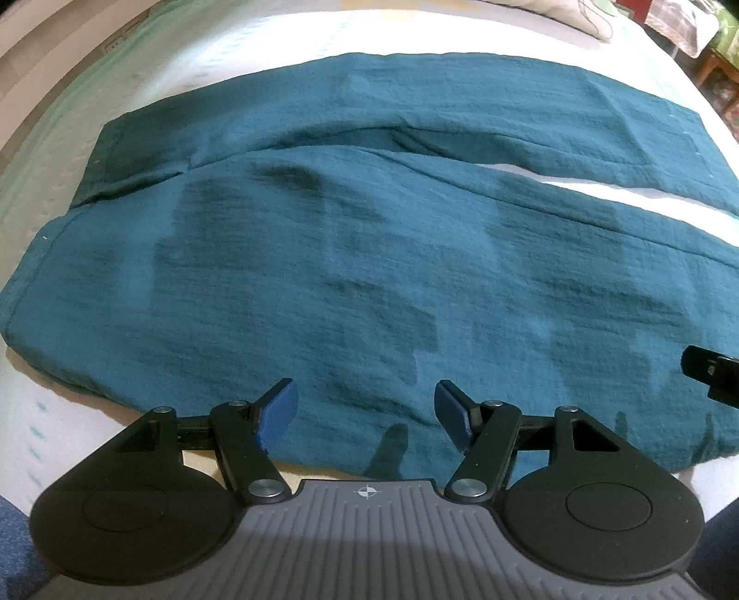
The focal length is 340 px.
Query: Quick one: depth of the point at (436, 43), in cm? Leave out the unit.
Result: 30.7
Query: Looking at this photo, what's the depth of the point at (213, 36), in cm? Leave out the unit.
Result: 35.0
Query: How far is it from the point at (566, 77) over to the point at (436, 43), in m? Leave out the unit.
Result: 0.156
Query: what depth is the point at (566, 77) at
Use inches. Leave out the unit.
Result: 11.1
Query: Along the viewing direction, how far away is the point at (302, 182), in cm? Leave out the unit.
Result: 21.9
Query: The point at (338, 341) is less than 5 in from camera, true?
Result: Nope
